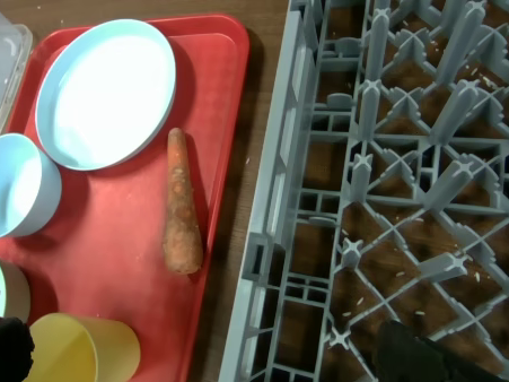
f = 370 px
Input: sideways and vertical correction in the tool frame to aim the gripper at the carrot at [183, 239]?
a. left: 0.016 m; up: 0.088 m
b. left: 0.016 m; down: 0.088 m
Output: b
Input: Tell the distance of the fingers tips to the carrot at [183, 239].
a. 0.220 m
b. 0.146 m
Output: a
